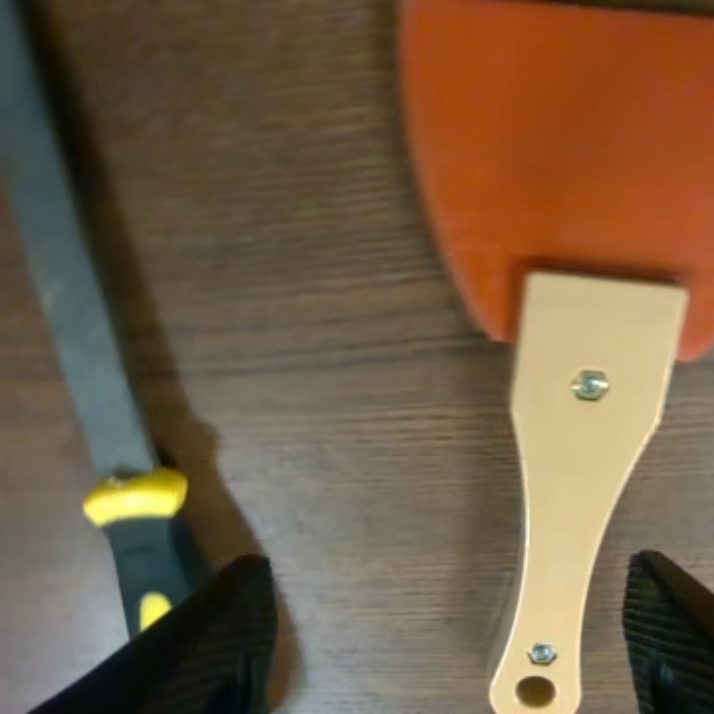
Operator: Turn the image a quarter turn anticlockwise: which of the pale wooden handle at x=582, y=494 or the orange blade at x=631, y=161 is then nearer the right-hand edge?
Robot: the pale wooden handle
Operator: If the centre marker had to be moved to sit on the orange blade at x=631, y=161, should the marker go left or right?
Robot: right
